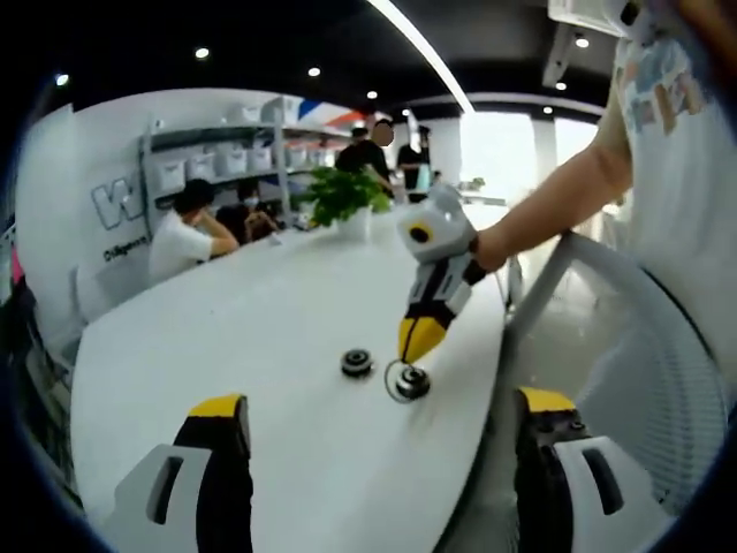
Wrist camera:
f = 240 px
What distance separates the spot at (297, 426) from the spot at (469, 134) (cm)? 559.7 cm
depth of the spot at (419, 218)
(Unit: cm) 25.3 cm
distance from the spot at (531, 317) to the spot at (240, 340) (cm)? 50.3 cm
